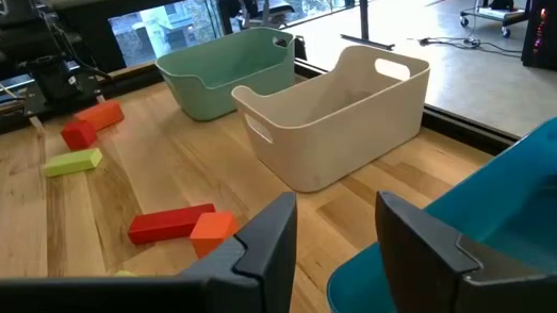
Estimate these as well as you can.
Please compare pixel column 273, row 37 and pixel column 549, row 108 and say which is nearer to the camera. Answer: pixel column 273, row 37
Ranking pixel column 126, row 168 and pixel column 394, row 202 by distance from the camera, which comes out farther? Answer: pixel column 126, row 168
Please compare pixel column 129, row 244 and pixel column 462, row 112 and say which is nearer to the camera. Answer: pixel column 129, row 244
